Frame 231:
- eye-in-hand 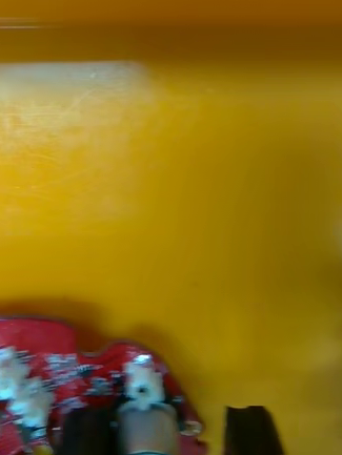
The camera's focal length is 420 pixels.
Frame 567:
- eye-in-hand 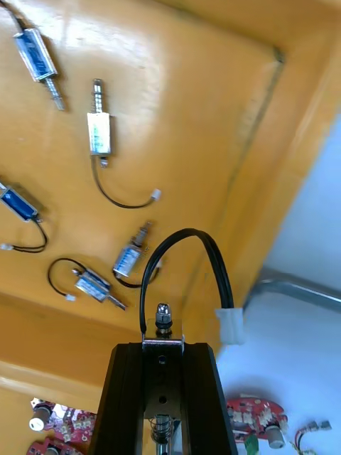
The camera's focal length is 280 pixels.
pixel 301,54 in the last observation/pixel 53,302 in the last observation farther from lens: Pixel 53,302 in the last observation
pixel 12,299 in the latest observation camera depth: 267 millimetres
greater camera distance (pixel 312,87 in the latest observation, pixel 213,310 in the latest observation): Pixel 213,310 in the latest observation
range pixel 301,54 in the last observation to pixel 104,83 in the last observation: 133 millimetres
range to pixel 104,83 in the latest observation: 205 millimetres
